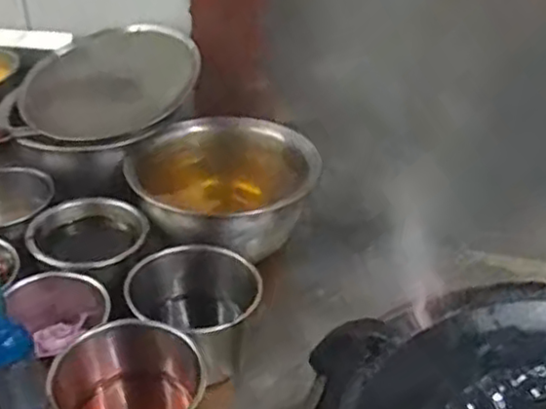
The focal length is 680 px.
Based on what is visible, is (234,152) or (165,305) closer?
(165,305)

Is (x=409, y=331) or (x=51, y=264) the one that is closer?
(x=409, y=331)

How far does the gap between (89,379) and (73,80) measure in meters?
0.535

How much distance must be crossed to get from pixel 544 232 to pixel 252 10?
57.9 centimetres

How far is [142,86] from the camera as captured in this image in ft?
3.612

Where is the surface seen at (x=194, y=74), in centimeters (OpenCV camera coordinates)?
(-12.6, -20.4, 108.1)

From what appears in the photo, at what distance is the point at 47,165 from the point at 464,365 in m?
0.620

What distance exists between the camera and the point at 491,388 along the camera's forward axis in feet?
2.374

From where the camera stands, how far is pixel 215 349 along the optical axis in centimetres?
80.7

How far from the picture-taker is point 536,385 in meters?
0.736

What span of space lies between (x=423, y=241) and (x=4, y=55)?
79.7 centimetres

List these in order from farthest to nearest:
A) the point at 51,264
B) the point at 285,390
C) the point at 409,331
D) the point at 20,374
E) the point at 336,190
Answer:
the point at 336,190
the point at 285,390
the point at 51,264
the point at 409,331
the point at 20,374

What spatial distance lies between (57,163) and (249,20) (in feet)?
1.206

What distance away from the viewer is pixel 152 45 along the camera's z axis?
111.1cm

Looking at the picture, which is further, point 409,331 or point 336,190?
point 336,190

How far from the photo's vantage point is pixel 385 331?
2.365ft

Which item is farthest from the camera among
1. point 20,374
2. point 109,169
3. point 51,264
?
point 109,169

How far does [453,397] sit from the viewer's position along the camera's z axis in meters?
0.708

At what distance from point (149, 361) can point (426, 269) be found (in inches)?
20.70

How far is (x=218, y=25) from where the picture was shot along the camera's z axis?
1072 mm

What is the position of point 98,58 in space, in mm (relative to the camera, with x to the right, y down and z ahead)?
(-286, -239, 1103)

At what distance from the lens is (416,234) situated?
115.5cm

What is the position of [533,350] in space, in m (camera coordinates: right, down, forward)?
(0.260, 0.149, 0.739)
